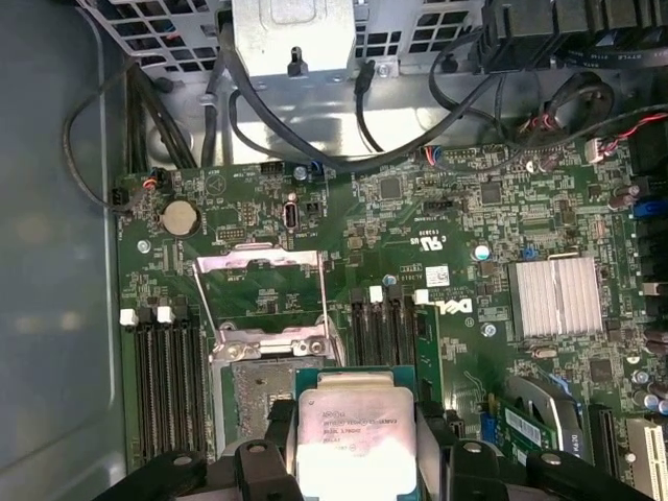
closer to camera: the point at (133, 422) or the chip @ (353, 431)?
The chip @ (353, 431)
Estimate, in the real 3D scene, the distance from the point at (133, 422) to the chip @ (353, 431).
Roughly 150 mm
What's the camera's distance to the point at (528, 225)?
Roughly 239 mm
